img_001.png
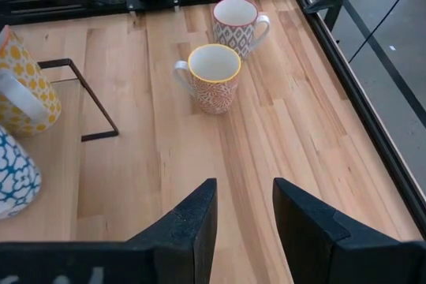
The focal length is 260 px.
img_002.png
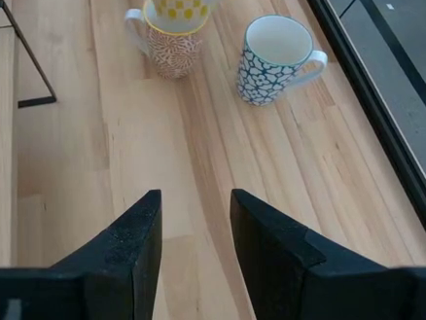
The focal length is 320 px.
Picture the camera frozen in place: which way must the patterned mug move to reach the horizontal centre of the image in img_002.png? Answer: left
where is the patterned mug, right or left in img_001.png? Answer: left
